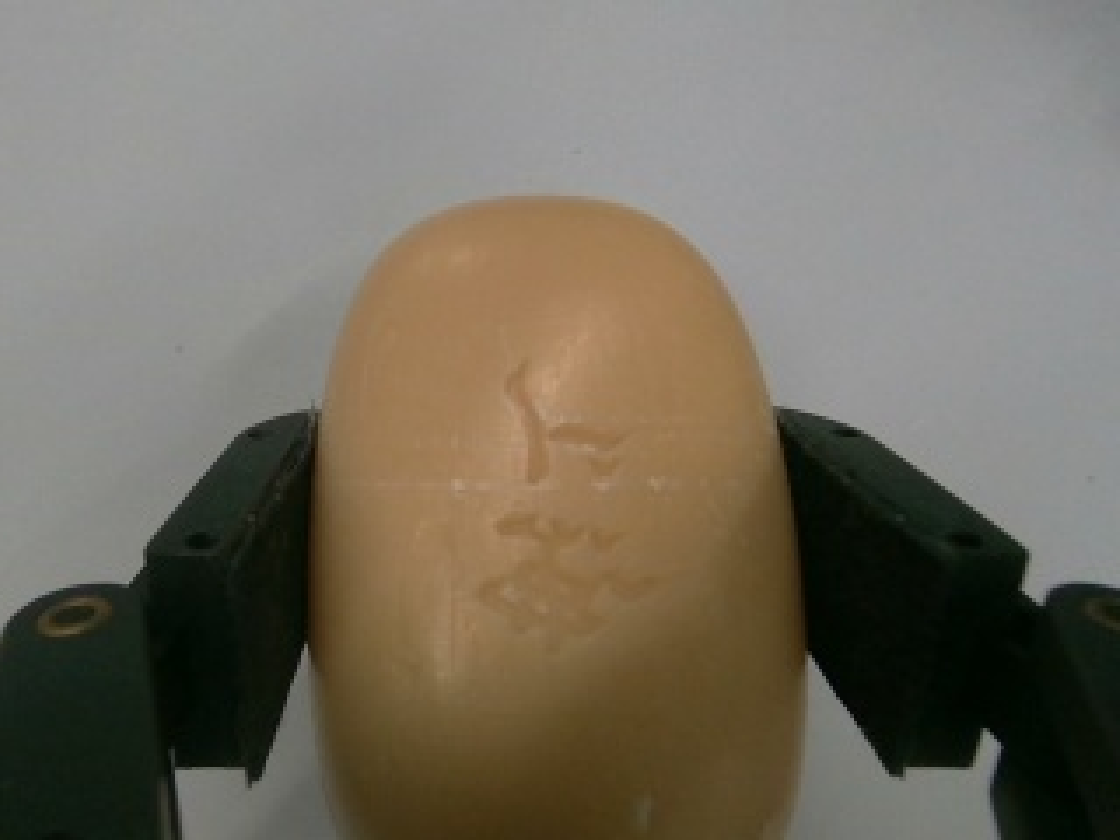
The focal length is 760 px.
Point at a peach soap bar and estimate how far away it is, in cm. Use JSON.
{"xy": [558, 617], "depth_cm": 6.8}
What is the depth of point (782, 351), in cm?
14.6
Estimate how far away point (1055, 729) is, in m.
0.060
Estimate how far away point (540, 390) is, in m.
0.075
